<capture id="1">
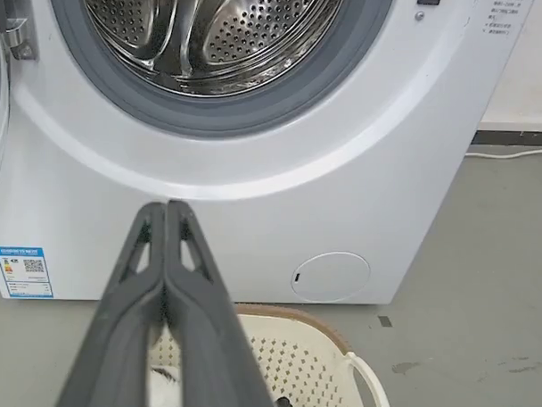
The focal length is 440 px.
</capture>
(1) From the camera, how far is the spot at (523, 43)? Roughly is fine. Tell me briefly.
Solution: Maybe 108 cm.
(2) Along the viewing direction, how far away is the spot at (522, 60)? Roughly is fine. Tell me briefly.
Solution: Approximately 111 cm.
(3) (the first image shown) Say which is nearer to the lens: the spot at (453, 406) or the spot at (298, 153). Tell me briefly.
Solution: The spot at (298, 153), it seems.
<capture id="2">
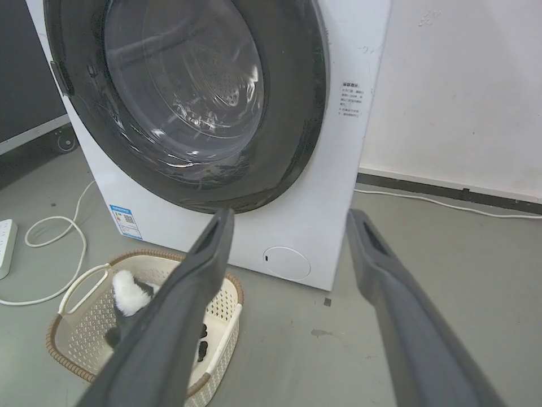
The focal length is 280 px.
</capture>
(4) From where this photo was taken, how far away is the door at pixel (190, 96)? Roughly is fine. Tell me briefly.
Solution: 51 cm, roughly.
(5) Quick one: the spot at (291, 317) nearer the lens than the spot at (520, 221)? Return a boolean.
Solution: true
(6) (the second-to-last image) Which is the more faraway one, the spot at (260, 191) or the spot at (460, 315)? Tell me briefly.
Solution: The spot at (460, 315) is deeper.
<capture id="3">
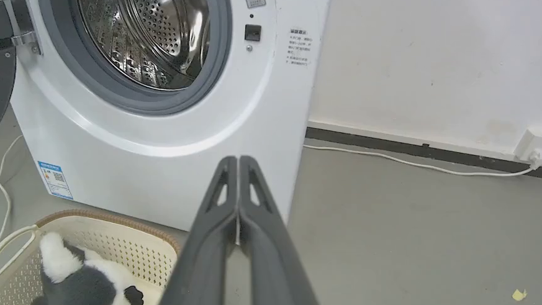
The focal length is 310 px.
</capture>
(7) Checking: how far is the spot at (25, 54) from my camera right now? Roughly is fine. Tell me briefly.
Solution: Looks like 49 cm.
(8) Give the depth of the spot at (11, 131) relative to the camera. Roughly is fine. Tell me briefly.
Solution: Maybe 97 cm.
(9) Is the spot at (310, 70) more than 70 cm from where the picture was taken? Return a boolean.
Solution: false
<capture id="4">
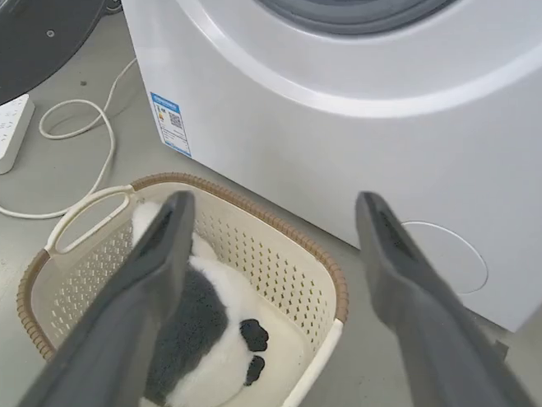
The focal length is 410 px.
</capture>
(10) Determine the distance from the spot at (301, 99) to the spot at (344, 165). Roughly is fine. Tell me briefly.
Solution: ~9 cm
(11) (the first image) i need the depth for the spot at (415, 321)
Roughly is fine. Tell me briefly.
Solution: Looks like 76 cm.
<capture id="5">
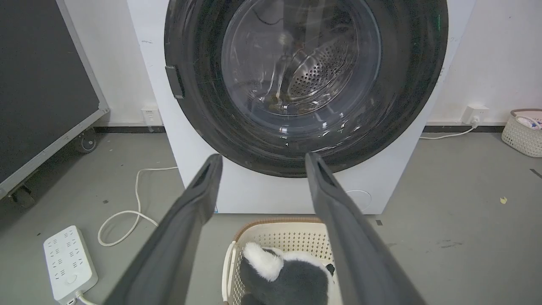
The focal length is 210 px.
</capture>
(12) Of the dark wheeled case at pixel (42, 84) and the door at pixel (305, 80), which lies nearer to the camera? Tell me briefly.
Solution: The door, I think.
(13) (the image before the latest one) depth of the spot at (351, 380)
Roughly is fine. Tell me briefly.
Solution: That's 48 cm.
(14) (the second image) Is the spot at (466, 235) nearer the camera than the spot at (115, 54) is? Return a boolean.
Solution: false
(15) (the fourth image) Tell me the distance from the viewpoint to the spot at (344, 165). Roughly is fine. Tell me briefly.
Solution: 47 cm.
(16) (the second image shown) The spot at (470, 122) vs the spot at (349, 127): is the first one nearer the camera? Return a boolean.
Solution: false
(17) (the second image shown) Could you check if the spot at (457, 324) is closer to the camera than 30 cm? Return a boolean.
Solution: false
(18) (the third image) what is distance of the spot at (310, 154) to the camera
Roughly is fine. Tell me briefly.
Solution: The spot at (310, 154) sits about 104 cm away.
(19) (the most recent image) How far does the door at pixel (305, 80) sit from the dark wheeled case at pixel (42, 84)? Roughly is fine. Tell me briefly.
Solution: ~97 cm
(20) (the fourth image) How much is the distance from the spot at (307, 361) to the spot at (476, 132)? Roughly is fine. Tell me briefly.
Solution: Estimated: 29 cm.
